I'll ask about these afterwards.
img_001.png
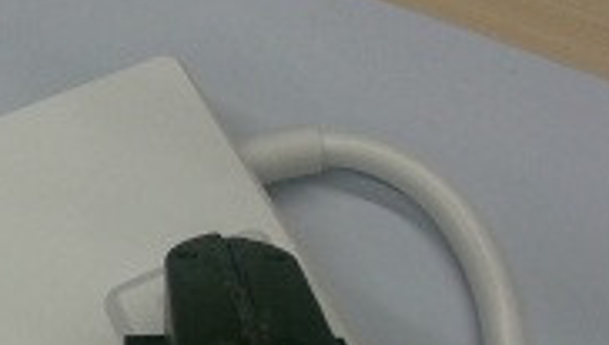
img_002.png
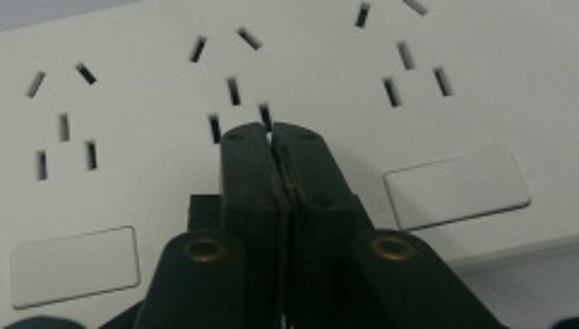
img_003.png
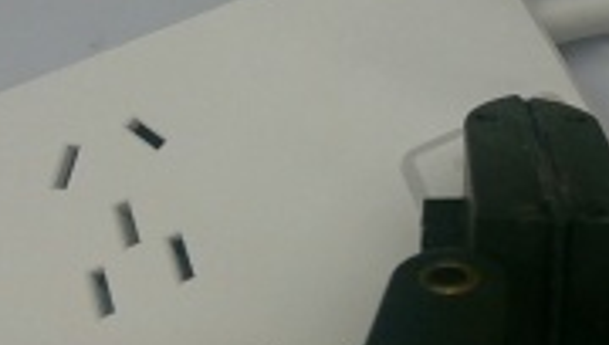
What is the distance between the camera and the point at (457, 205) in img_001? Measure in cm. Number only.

15.2

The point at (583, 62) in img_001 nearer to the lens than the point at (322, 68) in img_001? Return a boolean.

false

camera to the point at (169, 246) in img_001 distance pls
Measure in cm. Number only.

12.0

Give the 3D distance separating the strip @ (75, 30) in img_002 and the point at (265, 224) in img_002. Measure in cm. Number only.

9.4

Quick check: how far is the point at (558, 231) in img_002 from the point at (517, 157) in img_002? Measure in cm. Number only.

1.8

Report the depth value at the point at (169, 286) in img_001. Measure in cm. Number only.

8.7

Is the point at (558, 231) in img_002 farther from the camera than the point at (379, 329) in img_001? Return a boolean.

false

